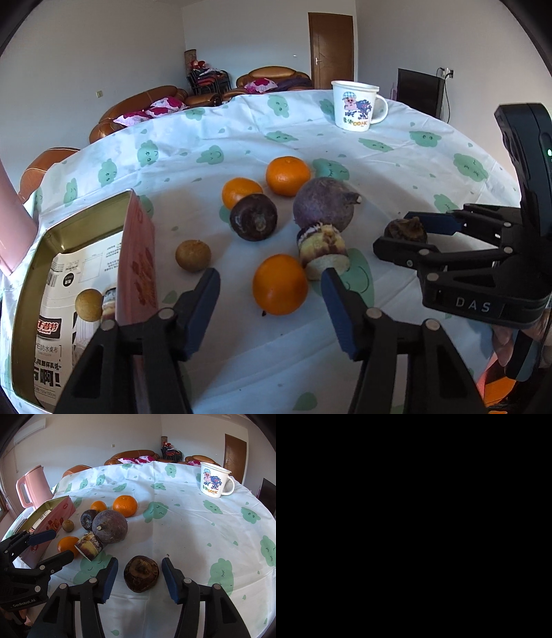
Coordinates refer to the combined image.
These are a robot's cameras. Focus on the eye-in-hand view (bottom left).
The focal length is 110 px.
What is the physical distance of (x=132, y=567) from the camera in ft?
0.334

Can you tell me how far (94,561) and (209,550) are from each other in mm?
167

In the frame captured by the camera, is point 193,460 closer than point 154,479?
No

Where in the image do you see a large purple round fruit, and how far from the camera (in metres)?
[110,529], 0.125 metres

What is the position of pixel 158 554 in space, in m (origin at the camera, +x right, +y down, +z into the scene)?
(0.025, 0.029, 0.134)

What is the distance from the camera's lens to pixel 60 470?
5.035 feet

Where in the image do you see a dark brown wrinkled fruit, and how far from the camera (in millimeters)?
[141,576], 95 millimeters

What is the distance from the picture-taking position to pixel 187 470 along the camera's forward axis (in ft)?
1.050

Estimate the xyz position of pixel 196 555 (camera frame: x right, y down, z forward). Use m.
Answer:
(0.078, 0.032, 0.127)

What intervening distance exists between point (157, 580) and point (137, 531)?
0.084m

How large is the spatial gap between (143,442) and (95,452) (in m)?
1.813

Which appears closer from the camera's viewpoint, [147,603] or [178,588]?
[178,588]

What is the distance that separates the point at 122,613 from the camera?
0.280 ft

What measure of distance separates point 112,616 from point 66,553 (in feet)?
0.296

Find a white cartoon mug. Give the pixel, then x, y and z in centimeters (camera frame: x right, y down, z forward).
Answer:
(213, 482), at (20.9, -14.3, 22.0)

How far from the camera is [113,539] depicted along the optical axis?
13.4 centimetres

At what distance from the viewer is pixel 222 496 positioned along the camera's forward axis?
9.92 inches

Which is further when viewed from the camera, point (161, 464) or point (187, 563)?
point (161, 464)

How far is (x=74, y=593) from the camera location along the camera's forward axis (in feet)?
0.199

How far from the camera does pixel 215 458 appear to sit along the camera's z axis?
227.4 centimetres

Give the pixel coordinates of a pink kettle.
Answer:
(32, 488)
